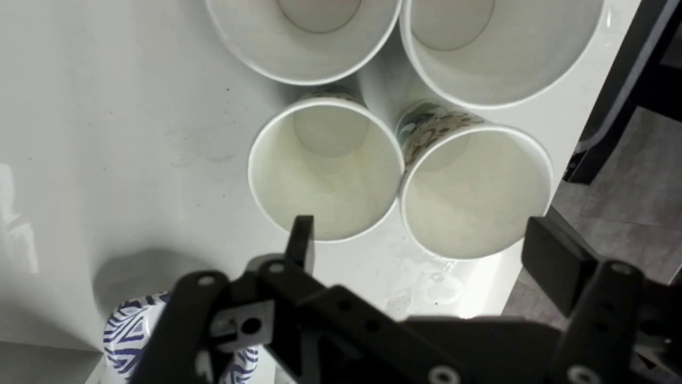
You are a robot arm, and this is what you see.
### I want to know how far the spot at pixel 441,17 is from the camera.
28.3 centimetres

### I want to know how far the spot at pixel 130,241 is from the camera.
37.9 centimetres

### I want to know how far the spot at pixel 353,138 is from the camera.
33.0 centimetres

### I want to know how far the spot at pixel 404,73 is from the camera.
30.8 centimetres

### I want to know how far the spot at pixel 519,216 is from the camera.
24.2 centimetres

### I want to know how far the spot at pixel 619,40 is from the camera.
29.6 centimetres

